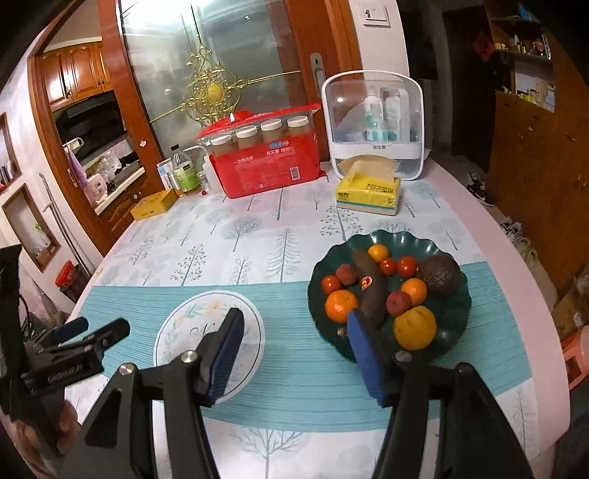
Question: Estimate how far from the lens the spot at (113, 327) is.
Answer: roughly 5.3 inches

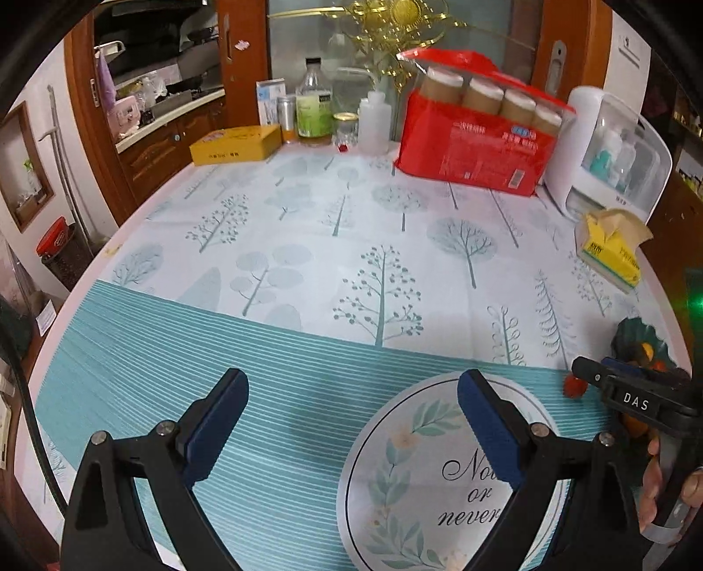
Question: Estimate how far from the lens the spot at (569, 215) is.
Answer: roughly 15.1 inches

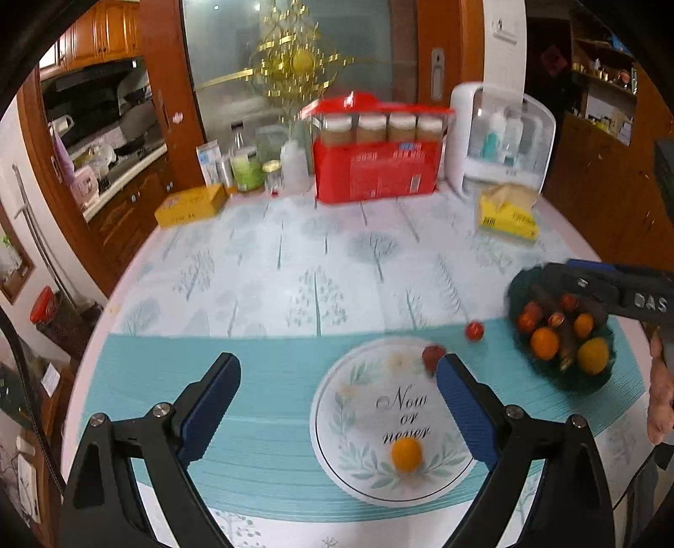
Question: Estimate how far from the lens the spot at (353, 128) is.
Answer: roughly 16.5 inches

